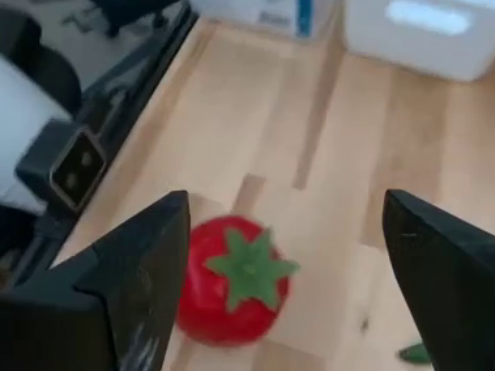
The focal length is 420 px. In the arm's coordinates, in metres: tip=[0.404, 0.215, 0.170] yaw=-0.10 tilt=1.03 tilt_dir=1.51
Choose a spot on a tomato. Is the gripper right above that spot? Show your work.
Tomato: pixel (235, 290)
Spot straight below the gripper: (284, 354)
Gap right in the picture ≈ -0.023 m
Gap up in the picture ≈ 0.015 m
Picture right, in the arm's axes = (cos(yaw), sin(yaw)) = (cos(-0.10), sin(-0.10)) = (0.995, -0.100)
Picture up, in the arm's axes = (-sin(yaw), cos(yaw)) = (0.100, 0.995)
Move = gap right · picture right + gap up · picture up = -0.023 · (0.995, -0.100) + 0.015 · (0.100, 0.995) = (-0.021, 0.017) m
Target = tip + move = (0.404, 0.215) + (-0.021, 0.017) = (0.383, 0.232) m
Distance to move = √((-0.021)² + 0.017²) = 0.027 m
Lined up (within 0.02 m)? 0.027 ≥ 0.02, so no
